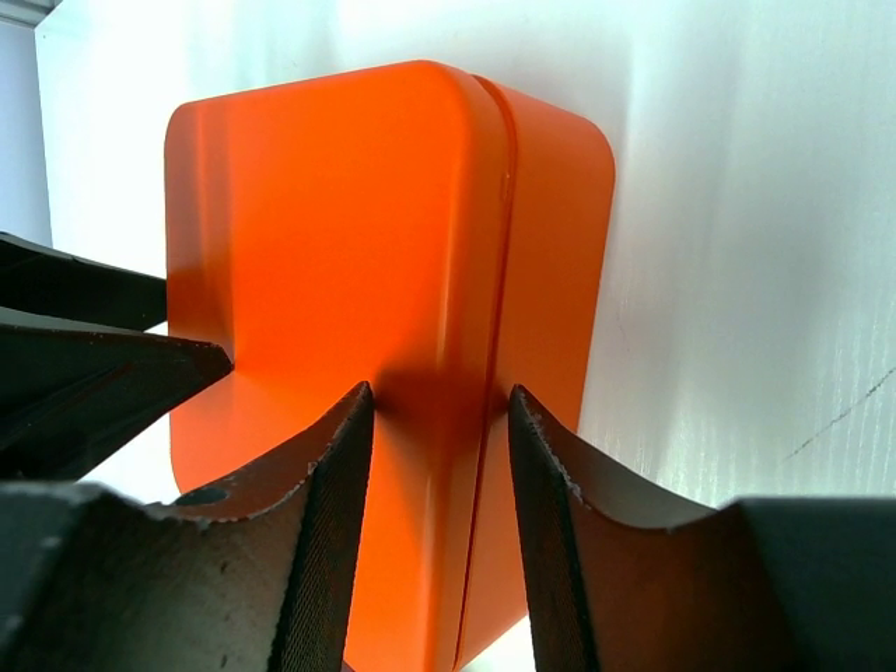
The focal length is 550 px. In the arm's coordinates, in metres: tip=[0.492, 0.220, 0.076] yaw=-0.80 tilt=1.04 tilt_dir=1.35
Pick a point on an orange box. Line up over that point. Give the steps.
Orange box: pixel (394, 224)
Spot straight below the gripper: (439, 401)
Offset right in the image ≈ 0.000 m
Offset up in the image ≈ 0.046 m
Image right, in the arm's axes = (cos(yaw), sin(yaw)) = (cos(-0.80), sin(-0.80)) = (0.697, -0.717)
Image up, in the arm's axes = (-sin(yaw), cos(yaw)) = (0.717, 0.697)
Move = offset right × image right + offset up × image up = 0.000 × (0.697, -0.717) + 0.046 × (0.717, 0.697) = (0.033, 0.032) m
Goal = tip + move = (0.492, 0.220) + (0.033, 0.032) = (0.525, 0.252) m
Length of the move = √(0.033² + 0.032²) = 0.046 m
Lined up before the move (within 0.02 m)? 0.046 ≥ 0.02, so no
